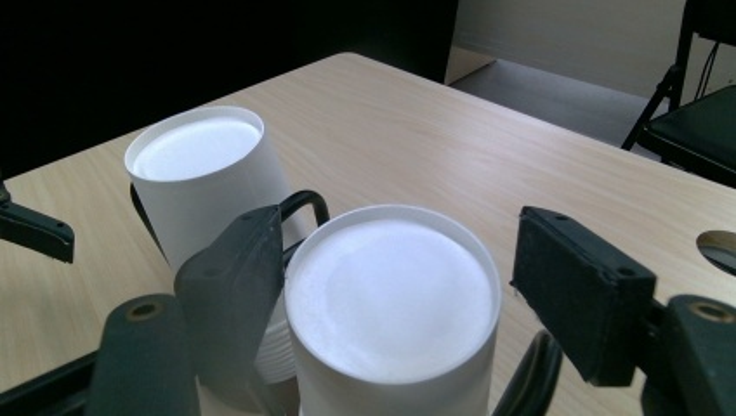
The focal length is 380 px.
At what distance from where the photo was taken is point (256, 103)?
512 millimetres

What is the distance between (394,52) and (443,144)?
2.909ft

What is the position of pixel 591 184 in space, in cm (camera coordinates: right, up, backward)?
(20.7, 2.1, -34.7)

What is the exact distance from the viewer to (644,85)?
1.317 metres

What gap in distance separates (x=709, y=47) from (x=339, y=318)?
1505 mm

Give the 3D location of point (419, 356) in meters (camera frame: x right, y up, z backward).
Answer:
(0.012, -0.033, -0.084)

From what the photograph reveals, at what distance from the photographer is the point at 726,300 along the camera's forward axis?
0.824 feet

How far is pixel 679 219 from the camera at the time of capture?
1.011ft

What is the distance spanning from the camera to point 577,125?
166.2 centimetres

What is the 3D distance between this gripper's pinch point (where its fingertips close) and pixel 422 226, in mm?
8

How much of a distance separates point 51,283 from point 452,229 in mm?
337

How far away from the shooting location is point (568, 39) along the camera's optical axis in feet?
4.709

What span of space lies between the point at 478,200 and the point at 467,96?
20.7cm

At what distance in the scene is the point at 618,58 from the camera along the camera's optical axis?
4.379ft

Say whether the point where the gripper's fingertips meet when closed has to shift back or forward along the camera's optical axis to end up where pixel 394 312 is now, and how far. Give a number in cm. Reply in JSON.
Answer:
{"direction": "back", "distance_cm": 2.0}

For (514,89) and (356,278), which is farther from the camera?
(514,89)

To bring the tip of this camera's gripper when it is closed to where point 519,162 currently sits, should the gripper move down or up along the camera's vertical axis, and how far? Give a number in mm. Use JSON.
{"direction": "up", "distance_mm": 52}

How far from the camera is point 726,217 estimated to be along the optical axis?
0.307m

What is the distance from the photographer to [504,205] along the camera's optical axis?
33.2 cm

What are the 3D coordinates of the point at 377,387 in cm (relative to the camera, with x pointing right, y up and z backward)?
(0.2, -3.9, -8.0)

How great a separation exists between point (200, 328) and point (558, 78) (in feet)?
7.545

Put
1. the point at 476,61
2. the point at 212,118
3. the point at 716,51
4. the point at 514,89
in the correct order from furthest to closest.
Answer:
the point at 476,61
the point at 514,89
the point at 716,51
the point at 212,118

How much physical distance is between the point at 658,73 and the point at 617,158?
1.227m

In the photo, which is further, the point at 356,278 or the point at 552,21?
the point at 552,21

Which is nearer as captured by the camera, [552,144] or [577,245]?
[577,245]

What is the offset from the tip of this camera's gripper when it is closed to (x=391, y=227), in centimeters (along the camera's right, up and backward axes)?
(-0.2, 0.0, -0.2)

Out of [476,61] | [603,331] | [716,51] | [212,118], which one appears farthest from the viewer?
[476,61]
